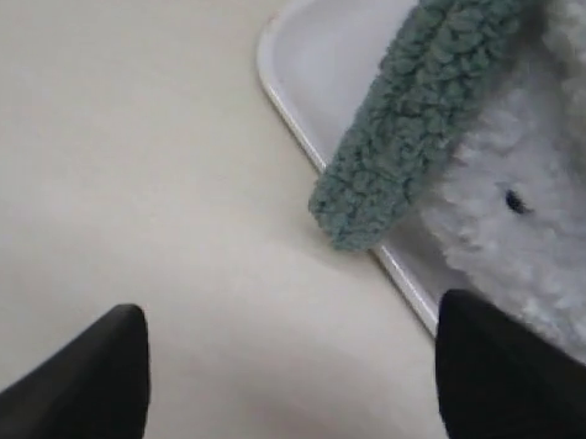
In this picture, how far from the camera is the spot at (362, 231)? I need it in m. 0.202 m.
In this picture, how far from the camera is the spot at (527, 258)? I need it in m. 0.174 m.
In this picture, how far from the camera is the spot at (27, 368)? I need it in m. 0.237 m.
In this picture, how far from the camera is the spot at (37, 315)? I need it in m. 0.242 m.
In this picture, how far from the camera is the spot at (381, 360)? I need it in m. 0.241 m.
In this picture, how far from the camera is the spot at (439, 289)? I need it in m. 0.245 m.
